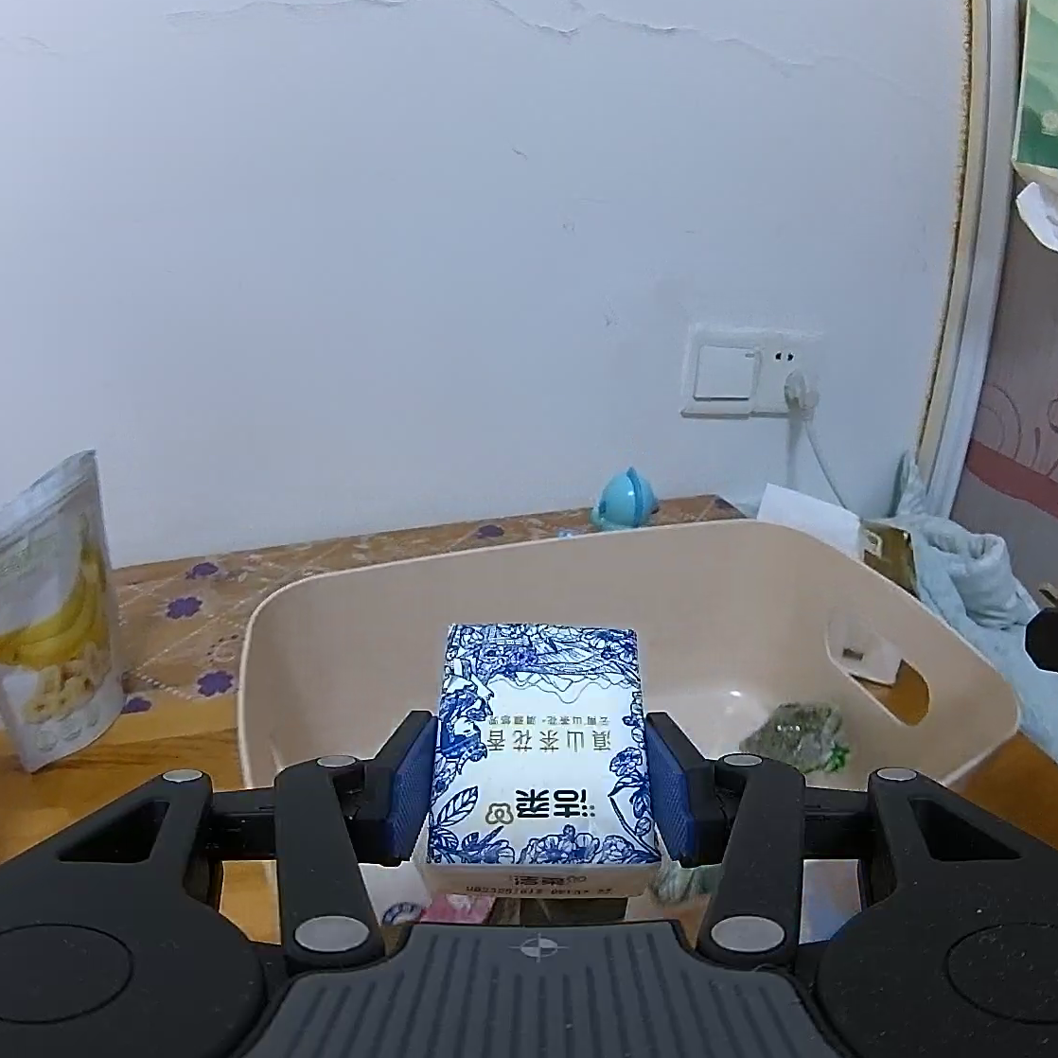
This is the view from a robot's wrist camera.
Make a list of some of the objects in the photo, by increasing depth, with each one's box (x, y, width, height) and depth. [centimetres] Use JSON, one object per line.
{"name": "beige plastic storage bin", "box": [238, 520, 779, 266], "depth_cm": 40.9}
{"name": "blue toy figurine", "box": [591, 467, 68, 63], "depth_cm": 57.5}
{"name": "white wall socket", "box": [681, 324, 138, 93], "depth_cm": 67.3}
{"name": "white charger plug", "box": [784, 368, 69, 143], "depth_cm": 69.9}

